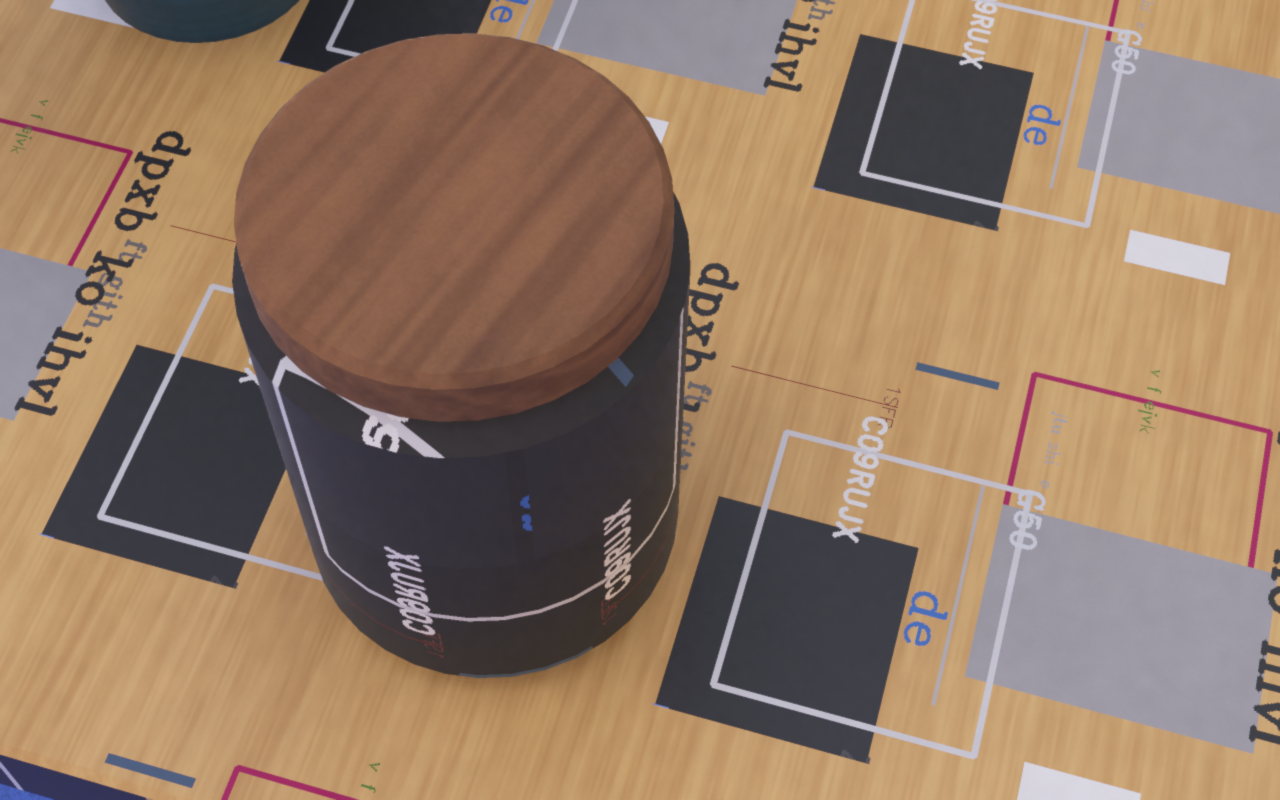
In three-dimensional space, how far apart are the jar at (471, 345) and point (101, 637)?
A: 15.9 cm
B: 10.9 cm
A
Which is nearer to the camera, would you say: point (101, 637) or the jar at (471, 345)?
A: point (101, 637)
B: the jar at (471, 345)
B
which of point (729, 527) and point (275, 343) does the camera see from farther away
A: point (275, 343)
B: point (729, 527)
B
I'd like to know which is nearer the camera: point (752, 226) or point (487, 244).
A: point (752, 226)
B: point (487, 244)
B
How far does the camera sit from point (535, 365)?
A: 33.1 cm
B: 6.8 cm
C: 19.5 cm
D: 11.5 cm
A
